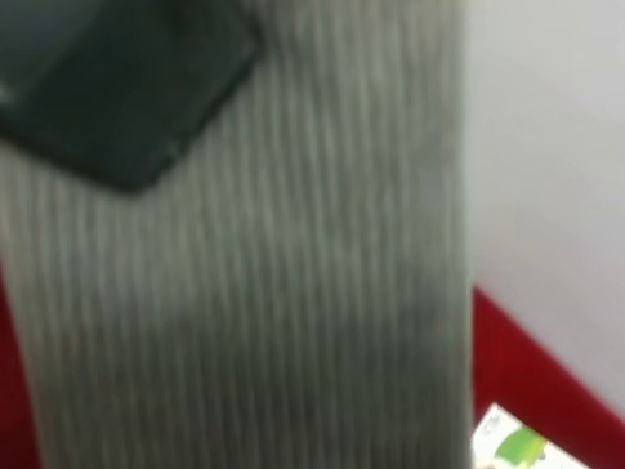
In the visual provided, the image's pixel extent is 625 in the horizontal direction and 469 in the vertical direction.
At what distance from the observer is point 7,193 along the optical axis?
8.5 cm

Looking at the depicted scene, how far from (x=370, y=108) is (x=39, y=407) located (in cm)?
5.1

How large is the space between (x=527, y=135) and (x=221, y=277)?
40.8 centimetres

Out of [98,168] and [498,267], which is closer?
[98,168]

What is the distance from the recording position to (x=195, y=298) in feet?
0.28

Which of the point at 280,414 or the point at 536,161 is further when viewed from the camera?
the point at 536,161

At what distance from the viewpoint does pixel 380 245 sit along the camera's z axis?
0.09 m

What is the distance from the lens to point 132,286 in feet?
0.28

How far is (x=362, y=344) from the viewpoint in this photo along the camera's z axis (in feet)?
0.29

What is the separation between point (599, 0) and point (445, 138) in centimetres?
39.4

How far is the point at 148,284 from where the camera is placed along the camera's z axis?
0.09m

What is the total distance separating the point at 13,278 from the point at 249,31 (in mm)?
37

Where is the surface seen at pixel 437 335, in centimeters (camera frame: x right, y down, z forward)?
(1.5, 1.2, 9.2)

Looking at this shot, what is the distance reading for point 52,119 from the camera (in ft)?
0.25

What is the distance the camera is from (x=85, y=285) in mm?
86

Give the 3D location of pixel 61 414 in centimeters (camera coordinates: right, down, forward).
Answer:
(-2.9, 2.1, 9.2)

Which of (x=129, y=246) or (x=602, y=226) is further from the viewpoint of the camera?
(x=602, y=226)

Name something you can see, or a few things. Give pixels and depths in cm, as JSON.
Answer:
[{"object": "felt", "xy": [253, 331], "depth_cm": 8.8}]
